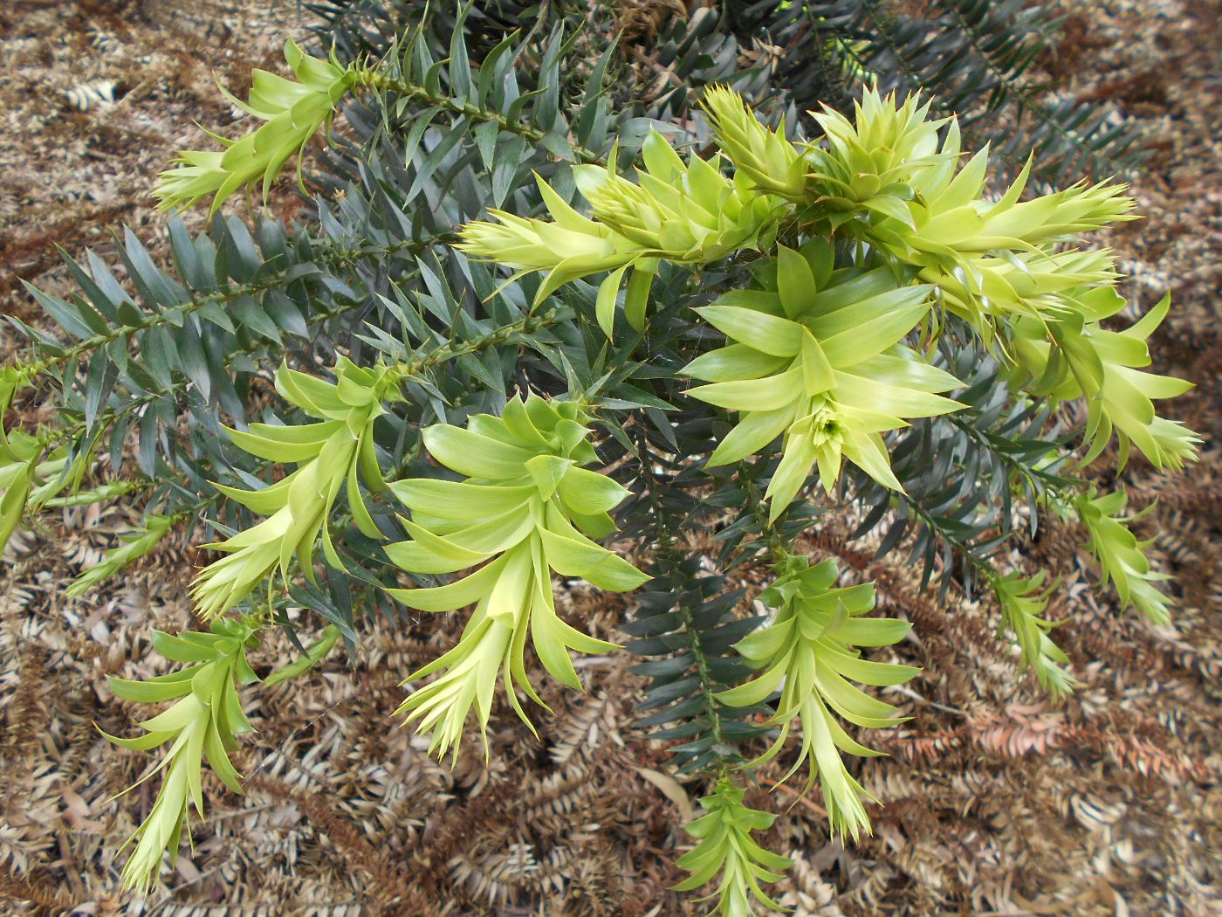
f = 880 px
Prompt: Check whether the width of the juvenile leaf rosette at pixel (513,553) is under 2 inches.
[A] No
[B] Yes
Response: [A]

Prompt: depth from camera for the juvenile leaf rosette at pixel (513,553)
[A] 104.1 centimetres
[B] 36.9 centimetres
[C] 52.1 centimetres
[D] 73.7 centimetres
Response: [B]

